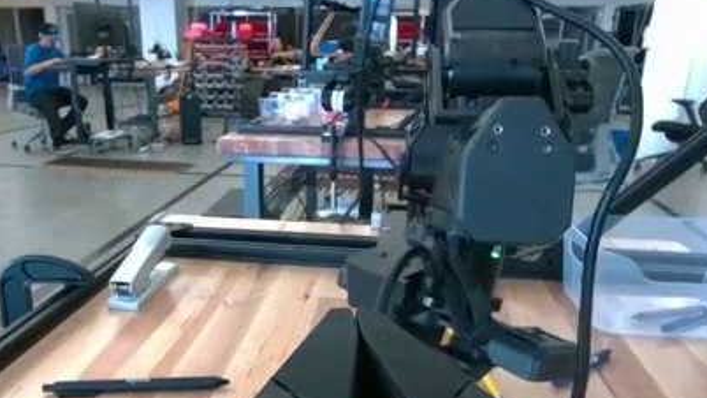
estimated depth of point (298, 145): 174 cm
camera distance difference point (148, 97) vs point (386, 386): 498 cm
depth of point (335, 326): 9 cm
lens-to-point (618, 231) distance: 69 cm
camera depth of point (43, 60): 473 cm
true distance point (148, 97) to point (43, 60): 91 cm
